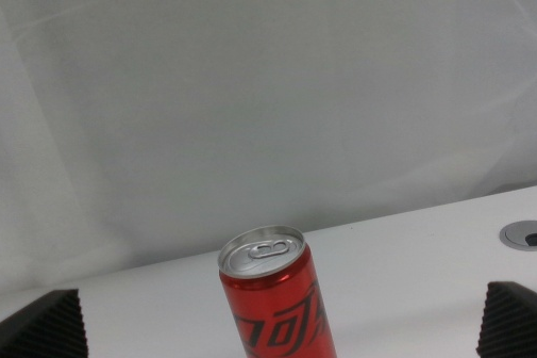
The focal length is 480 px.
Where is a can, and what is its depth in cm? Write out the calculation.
Pixel: (266, 267)
Edges: (235, 321), (321, 300)
Apparent span = sqrt((321 - 235)^2 + (321 - 300)^2) = 89 px
True span ≈ 5.1 cm
Depth = focal length * true span / apparent span = 480 * 5.1 / 89 = 27.5 cm
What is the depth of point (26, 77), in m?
0.54
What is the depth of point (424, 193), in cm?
62.2
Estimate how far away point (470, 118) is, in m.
0.59
